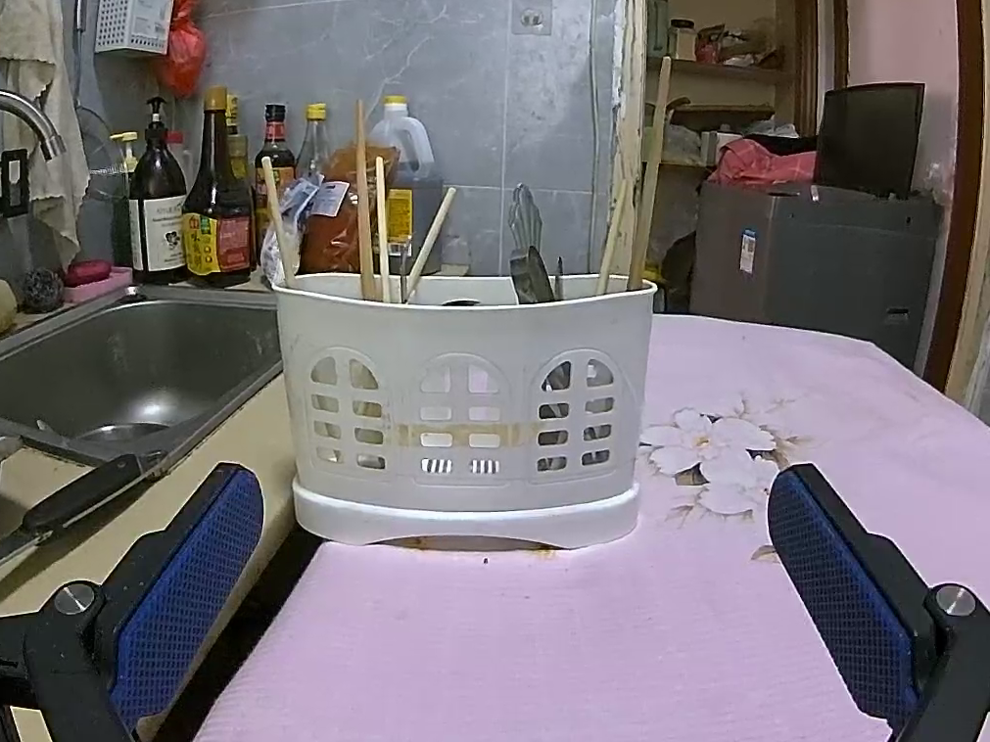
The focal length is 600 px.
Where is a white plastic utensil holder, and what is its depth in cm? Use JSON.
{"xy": [493, 417], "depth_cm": 26.6}
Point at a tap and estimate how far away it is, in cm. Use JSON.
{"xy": [52, 143], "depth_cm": 40.7}
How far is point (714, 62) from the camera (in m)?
1.957
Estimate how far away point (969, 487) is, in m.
0.302
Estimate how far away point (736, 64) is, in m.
1.961
